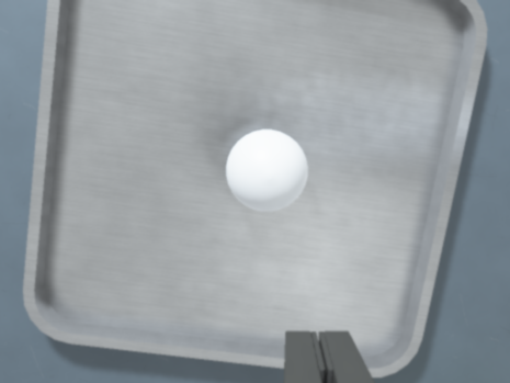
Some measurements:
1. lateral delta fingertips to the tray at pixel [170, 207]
8.5cm to the left
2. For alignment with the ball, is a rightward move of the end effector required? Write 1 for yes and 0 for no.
0
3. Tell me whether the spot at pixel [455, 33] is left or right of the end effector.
right
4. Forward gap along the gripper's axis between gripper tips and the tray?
around 24.8cm
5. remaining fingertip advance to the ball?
around 19.5cm
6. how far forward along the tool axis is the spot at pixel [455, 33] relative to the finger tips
around 26.0cm
